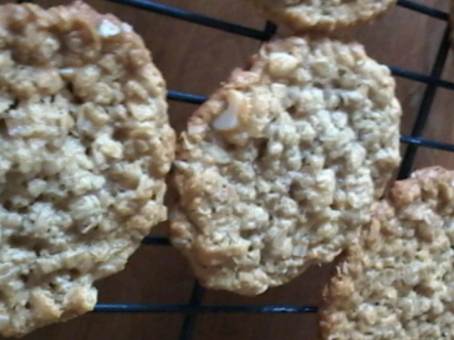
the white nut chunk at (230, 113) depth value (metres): 0.265
